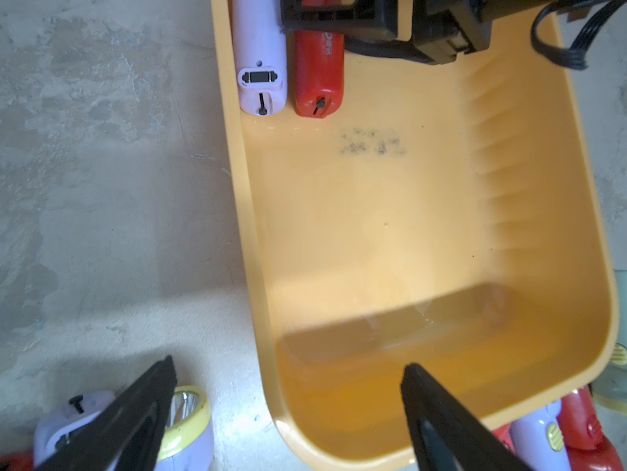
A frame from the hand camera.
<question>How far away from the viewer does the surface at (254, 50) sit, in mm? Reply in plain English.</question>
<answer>The camera sees the surface at (254, 50) at a depth of 159 mm.</answer>
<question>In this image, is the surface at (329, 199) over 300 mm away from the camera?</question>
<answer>no</answer>
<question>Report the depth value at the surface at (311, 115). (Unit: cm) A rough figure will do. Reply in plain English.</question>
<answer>The estimated depth of the surface at (311, 115) from the camera is 20 cm.</answer>
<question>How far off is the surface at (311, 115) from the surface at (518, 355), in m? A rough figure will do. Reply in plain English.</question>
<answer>Going straight from the surface at (518, 355) to the surface at (311, 115) covers 0.22 m.</answer>
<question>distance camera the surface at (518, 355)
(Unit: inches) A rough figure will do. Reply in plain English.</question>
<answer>The surface at (518, 355) is at a depth of 8 in.</answer>
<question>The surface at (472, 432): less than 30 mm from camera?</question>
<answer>no</answer>
